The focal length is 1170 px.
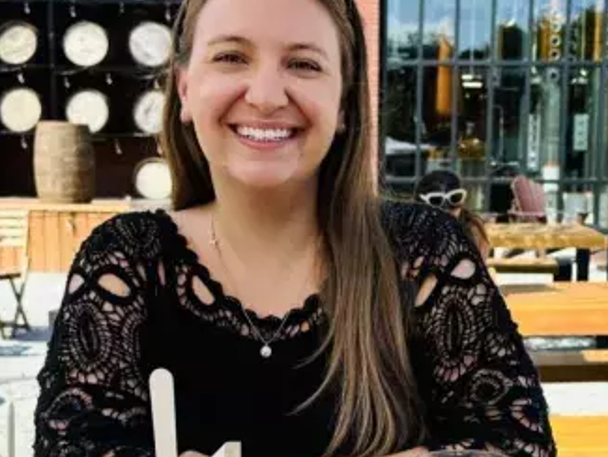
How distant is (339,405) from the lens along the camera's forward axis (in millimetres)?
1782

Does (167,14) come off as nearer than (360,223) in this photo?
No

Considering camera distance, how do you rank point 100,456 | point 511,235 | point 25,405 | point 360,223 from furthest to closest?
point 511,235 → point 25,405 → point 360,223 → point 100,456

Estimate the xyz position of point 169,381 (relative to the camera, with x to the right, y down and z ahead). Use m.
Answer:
(-0.13, 0.15, 1.15)

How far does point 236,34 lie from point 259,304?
1.43 feet

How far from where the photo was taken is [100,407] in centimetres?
169

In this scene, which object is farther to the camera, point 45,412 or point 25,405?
point 25,405

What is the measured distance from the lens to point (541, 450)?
65.4 inches

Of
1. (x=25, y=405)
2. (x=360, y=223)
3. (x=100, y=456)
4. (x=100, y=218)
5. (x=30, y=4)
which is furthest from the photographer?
(x=30, y=4)

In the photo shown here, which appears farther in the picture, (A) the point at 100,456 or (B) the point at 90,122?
(B) the point at 90,122

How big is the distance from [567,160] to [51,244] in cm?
700

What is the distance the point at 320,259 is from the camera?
1.90m

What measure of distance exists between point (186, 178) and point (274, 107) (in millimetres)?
423

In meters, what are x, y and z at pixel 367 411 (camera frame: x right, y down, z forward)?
(0.10, 0.28, 1.76)

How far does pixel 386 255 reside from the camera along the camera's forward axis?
185 centimetres

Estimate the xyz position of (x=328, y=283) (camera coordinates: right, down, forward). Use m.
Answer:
(0.04, 0.09, 1.85)

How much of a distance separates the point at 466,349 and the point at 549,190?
1405 cm

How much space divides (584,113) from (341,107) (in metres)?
14.1

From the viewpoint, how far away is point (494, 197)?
15685mm

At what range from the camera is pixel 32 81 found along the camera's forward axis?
14.3 meters

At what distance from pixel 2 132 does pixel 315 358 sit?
42.0ft

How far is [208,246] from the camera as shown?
1912 millimetres

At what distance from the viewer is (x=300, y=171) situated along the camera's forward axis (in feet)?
5.59
